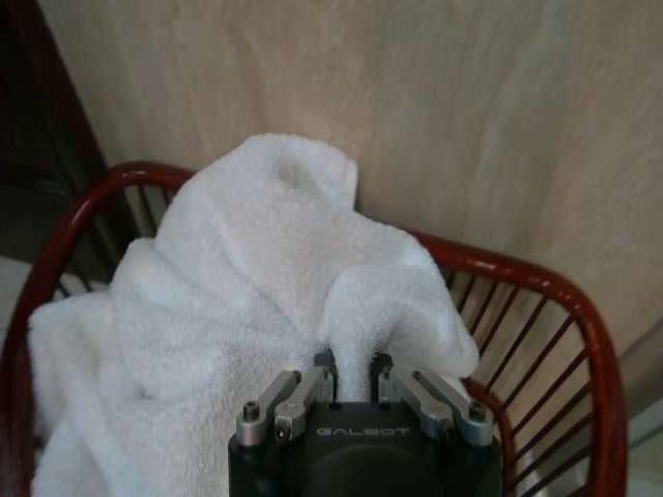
**Question:** Under 60 centimeters from the camera, the spot at pixel x=311, y=162? Write 1 for yes and 0 for no.
**Answer:** 1

**Question:** Tell me the distance from the camera to the spot at pixel x=34, y=323. Report lengths in cm.
**Answer:** ~21.6 centimeters

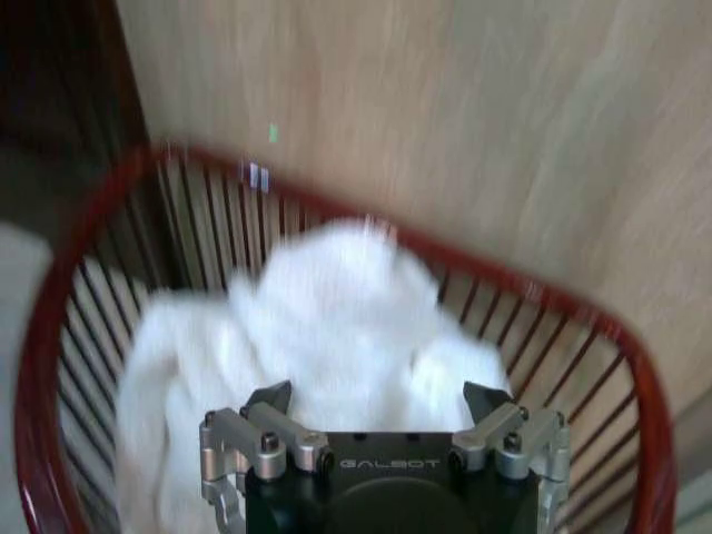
**Question:** Under 8.8 centimeters from the camera, the spot at pixel x=61, y=500? Write 1 for yes and 0 for no.
**Answer:** 0

**Question:** Tell me the distance from the camera to the spot at pixel x=37, y=460. Report lengths in cm.
**Answer:** ~15.3 centimeters

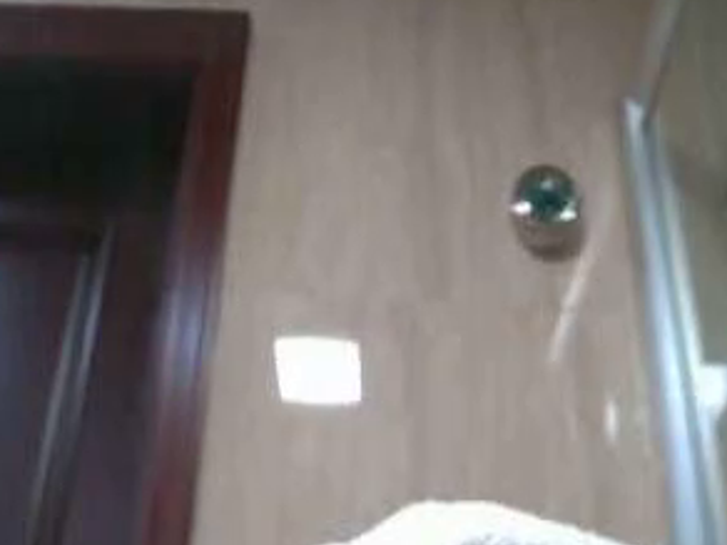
**Question:** Under 50 centimeters from the camera, the spot at pixel x=282, y=220? Write 1 for yes and 0 for no.
**Answer:** 0

**Question:** Tell me the distance from the camera to the spot at pixel x=429, y=349. Report lengths in cm.
**Answer:** ~101.8 centimeters

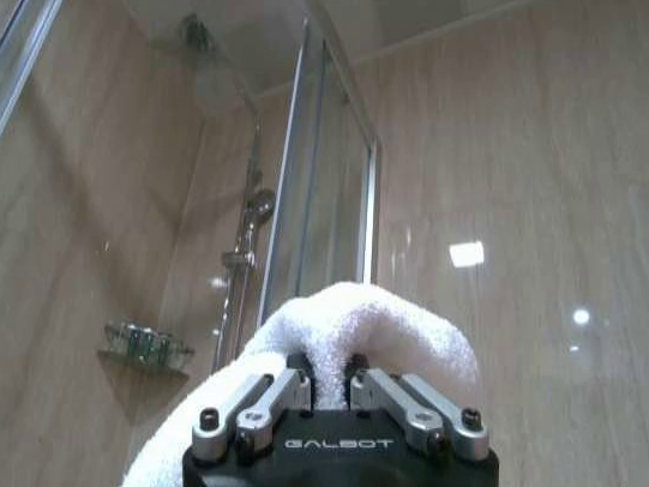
**Question:** Under 50 centimeters from the camera, the towel @ x=362, y=328? Write 1 for yes and 0 for no.
**Answer:** 1

**Question:** Tell me the distance from the camera to the spot at pixel x=456, y=90. Report lengths in cm.
**Answer:** ~123.9 centimeters

